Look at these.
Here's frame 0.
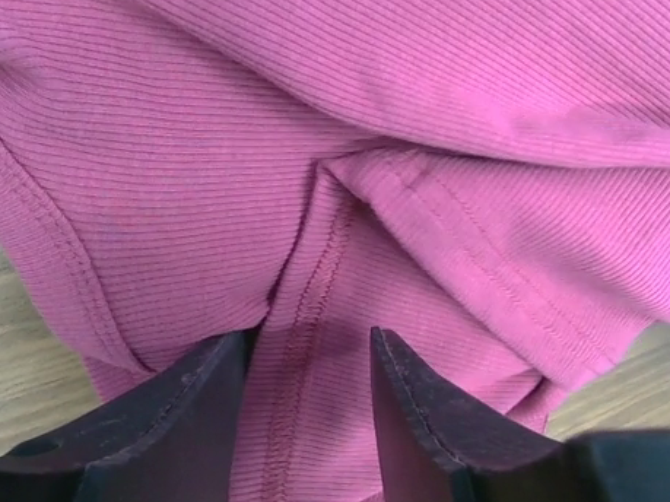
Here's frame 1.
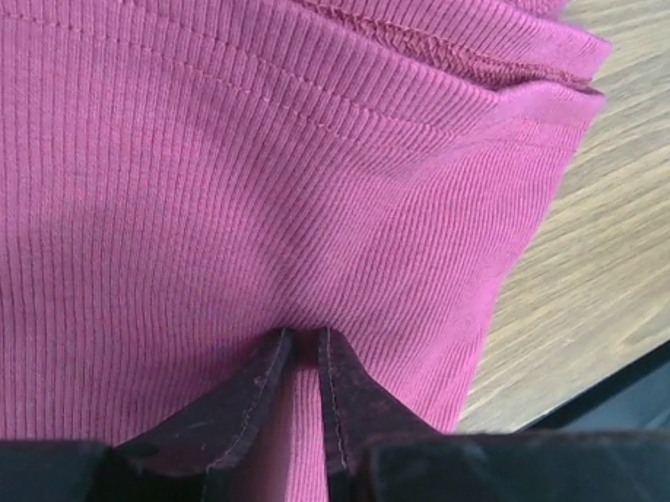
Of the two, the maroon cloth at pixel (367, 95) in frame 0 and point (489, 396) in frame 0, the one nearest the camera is the maroon cloth at pixel (367, 95) in frame 0.
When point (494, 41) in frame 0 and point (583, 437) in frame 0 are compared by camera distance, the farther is point (494, 41) in frame 0.
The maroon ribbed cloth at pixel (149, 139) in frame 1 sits 110 mm from the camera.
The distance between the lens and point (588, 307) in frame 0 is 162 mm.
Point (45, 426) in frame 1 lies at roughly 127 mm from the camera.
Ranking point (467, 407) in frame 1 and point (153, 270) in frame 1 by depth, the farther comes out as point (467, 407) in frame 1.
